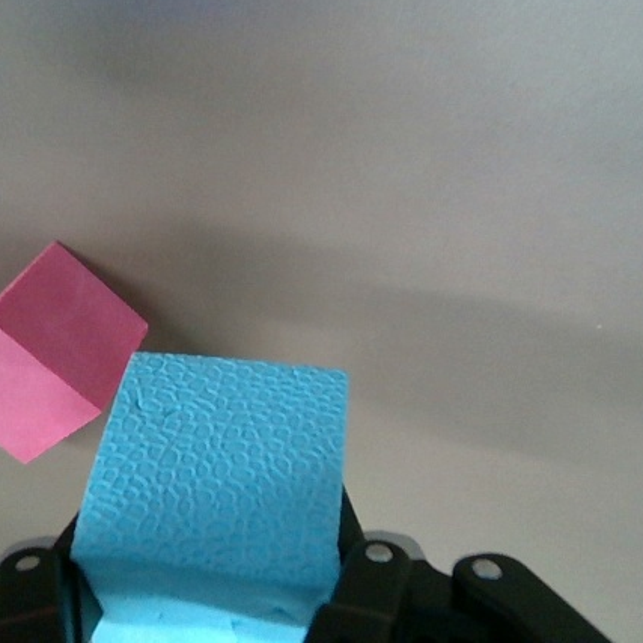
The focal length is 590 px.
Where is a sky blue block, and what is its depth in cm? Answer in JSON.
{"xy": [207, 530], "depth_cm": 11.8}
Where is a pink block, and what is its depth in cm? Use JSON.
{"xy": [36, 365], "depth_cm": 22.4}
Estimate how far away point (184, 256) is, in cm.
25.5
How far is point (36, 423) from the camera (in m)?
0.243
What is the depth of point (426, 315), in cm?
24.8
